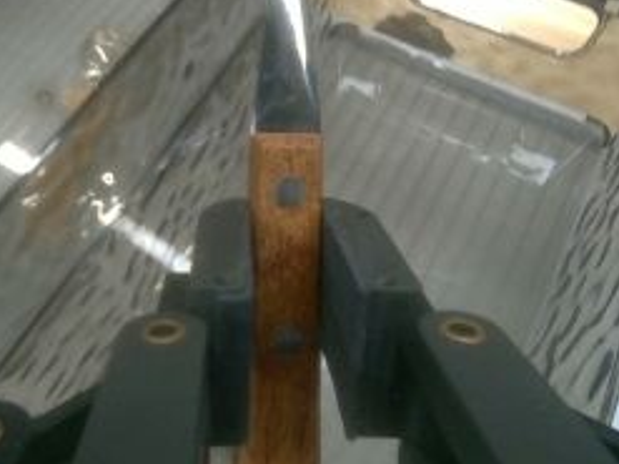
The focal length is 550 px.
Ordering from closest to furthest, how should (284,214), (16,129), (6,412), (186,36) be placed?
(6,412) → (284,214) → (186,36) → (16,129)

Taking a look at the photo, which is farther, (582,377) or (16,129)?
(16,129)

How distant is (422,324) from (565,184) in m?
0.23

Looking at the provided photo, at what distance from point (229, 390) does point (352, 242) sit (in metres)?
0.03

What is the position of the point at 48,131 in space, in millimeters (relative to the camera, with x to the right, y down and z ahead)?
(-134, -52, 264)

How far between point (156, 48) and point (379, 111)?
0.12m

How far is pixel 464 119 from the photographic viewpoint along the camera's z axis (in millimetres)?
283

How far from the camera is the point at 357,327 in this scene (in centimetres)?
7.2

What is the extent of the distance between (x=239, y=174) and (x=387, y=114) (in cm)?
8.1

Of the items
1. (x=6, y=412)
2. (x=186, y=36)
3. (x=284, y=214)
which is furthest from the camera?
(x=186, y=36)

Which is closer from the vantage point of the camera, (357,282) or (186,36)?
(357,282)

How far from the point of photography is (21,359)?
0.525 ft

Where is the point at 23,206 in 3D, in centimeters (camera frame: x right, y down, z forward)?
(-10.0, -0.9, 17.9)

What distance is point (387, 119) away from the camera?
0.28 meters

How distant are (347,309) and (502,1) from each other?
0.734 ft

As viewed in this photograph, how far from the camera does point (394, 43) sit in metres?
0.30

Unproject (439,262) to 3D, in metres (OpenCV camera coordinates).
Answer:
(0.057, 0.013, 0.253)

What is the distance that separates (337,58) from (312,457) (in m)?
0.24

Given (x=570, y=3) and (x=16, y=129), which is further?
(x=16, y=129)

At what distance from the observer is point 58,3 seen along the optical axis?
0.30 m

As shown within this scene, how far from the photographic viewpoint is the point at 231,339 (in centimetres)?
7.0

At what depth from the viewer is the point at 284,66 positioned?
8.5cm

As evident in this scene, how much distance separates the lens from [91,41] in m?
0.29
